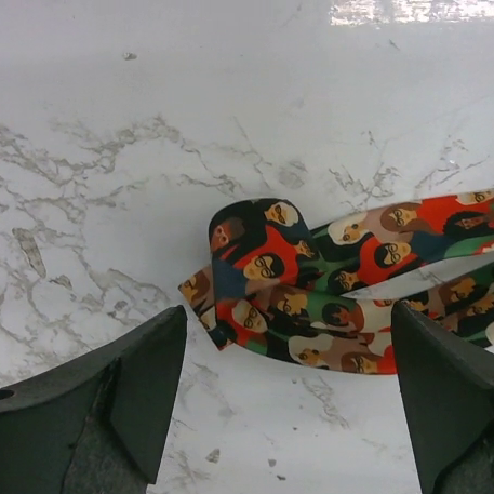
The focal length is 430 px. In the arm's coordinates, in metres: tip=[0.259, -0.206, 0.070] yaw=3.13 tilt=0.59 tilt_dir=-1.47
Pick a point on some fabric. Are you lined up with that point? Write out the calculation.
Fabric: pixel (247, 281)
Going straight down, the gripper lands at: (296, 274)
Error right in the picture ≈ -0.017 m
Error up in the picture ≈ 0.006 m
Picture right, in the arm's axes = (cos(yaw), sin(yaw)) = (cos(3.13), sin(3.13)) = (-1.000, 0.012)
Picture up, in the arm's axes = (-sin(yaw), cos(yaw)) = (-0.012, -1.000)
Move = error right × picture right + error up × picture up = -0.017 × (-1.000, 0.012) + 0.006 × (-0.012, -1.000) = (0.017, -0.006) m
New position = tip + move = (0.259, -0.206) + (0.017, -0.006) = (0.276, -0.212) m
Length of the move = √(0.017² + (-0.006)²) = 0.018 m
Lined up (within 0.02 m)? 0.018 < 0.02, so yes
